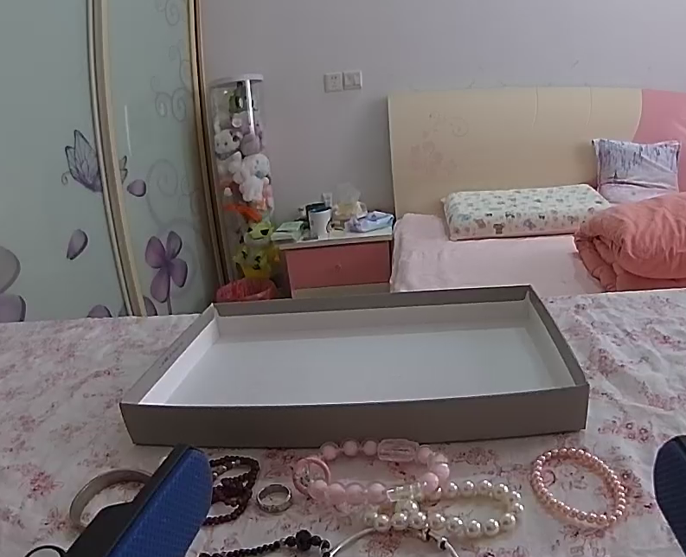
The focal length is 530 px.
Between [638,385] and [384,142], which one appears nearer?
[638,385]

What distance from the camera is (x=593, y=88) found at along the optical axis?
210.6 centimetres

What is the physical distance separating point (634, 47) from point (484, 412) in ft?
8.076

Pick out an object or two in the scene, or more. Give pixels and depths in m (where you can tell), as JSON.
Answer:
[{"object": "pink bead bracelet", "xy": [380, 475]}, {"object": "silver cuff", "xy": [103, 492]}, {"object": "wardrobe", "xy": [3, 77], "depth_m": 1.131}, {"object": "bed", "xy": [493, 265], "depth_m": 1.630}, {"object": "ring", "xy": [273, 496]}, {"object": "empty grey tray", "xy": [349, 423], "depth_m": 0.328}]

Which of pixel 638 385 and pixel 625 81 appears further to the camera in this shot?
pixel 625 81

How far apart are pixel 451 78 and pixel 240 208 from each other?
1.107m

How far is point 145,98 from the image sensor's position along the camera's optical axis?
6.203 feet

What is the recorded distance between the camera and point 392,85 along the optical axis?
229.5cm

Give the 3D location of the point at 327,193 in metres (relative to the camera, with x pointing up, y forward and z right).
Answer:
(0.394, 2.470, -0.077)

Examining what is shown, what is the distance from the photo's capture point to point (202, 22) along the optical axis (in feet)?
7.567

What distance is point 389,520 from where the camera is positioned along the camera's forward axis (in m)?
0.262

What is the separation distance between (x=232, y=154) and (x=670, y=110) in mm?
2016

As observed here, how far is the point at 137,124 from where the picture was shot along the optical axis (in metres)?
1.838

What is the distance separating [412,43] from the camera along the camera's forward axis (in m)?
2.229

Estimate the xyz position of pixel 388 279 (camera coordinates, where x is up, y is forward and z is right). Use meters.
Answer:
(-0.005, 2.171, 0.186)

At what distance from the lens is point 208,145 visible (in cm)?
242.6

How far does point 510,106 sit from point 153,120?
150.6 centimetres

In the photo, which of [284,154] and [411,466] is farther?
[284,154]
